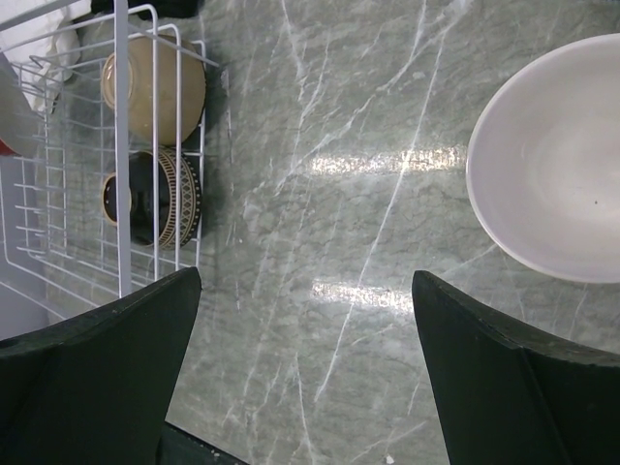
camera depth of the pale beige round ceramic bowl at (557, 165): 0.24 meters
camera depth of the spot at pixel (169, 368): 0.12 meters
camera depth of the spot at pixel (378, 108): 0.30 meters
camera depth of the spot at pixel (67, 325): 0.09 meters
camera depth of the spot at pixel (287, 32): 0.34 meters
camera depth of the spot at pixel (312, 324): 0.36 meters
